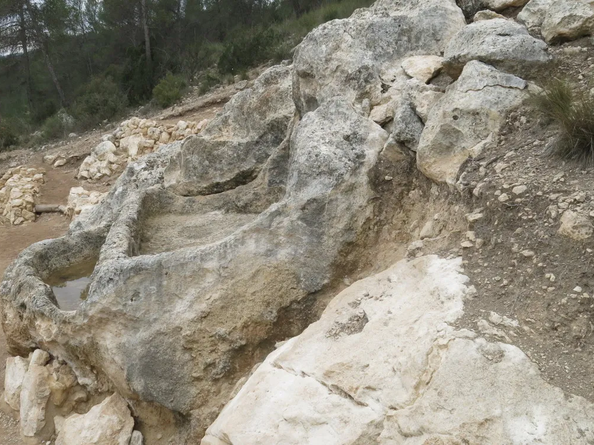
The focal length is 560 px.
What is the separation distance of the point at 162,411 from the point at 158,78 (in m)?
16.5

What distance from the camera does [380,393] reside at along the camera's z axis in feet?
8.05

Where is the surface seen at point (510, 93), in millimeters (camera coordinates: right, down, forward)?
(1351, -822, 3597)

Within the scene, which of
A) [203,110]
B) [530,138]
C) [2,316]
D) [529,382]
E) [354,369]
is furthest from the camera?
[203,110]

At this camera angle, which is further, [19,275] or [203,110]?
[203,110]

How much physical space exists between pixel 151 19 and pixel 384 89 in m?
18.7

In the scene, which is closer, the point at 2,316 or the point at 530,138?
the point at 530,138

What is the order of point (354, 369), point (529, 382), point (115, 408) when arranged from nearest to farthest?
point (529, 382) → point (354, 369) → point (115, 408)

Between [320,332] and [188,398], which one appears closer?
[320,332]

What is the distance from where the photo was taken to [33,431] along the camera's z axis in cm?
422

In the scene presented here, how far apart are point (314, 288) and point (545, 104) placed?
5.74ft

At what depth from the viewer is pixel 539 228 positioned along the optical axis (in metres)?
2.73

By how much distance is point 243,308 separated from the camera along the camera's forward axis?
3.58 m

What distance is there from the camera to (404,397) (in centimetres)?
238

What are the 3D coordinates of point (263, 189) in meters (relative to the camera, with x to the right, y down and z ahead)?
(-0.30, -0.30, 5.06)

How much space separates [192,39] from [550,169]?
2091cm

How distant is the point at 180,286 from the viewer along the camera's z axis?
3.62m

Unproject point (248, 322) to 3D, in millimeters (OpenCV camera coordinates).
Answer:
(-315, 649, 3588)

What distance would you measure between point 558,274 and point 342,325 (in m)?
1.06

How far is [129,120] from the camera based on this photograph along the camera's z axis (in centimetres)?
1265

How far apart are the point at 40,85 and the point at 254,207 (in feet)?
69.0

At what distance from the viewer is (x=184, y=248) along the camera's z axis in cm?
437

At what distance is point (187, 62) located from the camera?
1888cm
